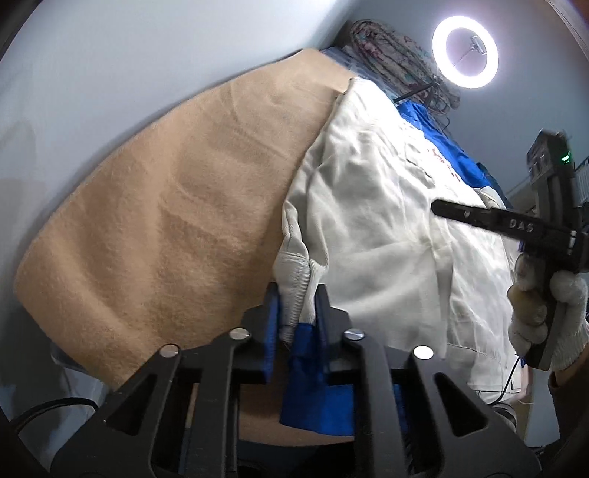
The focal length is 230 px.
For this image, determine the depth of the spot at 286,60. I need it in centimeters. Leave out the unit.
32.2

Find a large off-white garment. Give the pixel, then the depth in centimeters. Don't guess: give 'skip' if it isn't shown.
372,228, 17.6 cm

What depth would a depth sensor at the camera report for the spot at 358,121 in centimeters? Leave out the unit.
26.0

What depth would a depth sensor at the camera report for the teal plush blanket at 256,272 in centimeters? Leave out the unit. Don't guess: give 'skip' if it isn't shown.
skip

